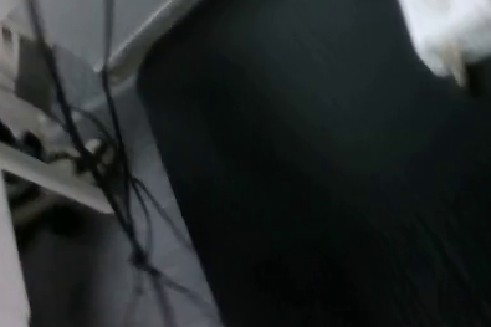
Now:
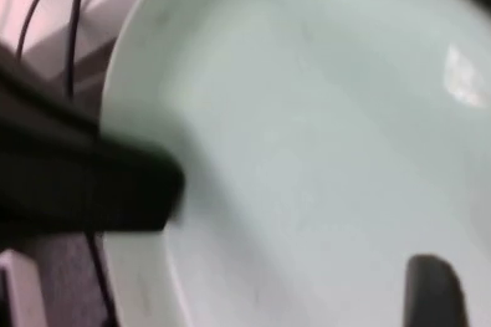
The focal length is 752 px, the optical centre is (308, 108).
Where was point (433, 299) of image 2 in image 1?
on the gripper
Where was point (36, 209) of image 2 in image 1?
out of view
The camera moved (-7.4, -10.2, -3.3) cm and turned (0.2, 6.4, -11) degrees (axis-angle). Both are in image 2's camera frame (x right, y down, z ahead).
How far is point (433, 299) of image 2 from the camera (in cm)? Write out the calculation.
In image 1: it moves with the camera, so can't triangulate
Estimated depth ≈ 10.0 cm
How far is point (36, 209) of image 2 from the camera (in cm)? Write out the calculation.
In image 1: out of view, so can't triangulate
Estimated depth ≈ 21.3 cm
